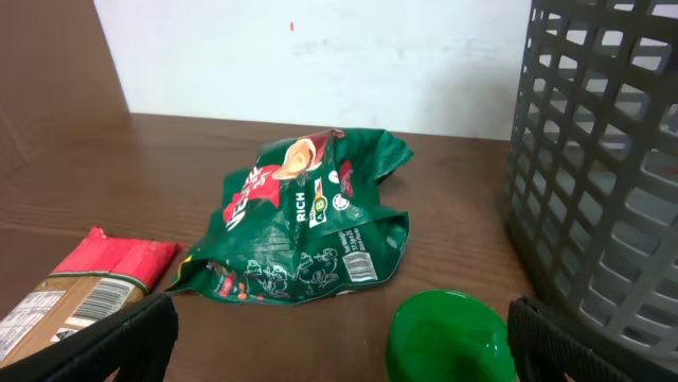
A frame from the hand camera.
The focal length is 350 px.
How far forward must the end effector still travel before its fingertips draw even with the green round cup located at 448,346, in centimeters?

Roughly 5.5 cm

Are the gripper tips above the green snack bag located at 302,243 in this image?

No

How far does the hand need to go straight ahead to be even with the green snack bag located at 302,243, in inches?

Roughly 6.1 in

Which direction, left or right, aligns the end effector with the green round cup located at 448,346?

Right

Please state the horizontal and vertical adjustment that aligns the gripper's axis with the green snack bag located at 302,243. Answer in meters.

0.030 m left / 0.084 m down

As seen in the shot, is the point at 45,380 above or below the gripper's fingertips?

Below

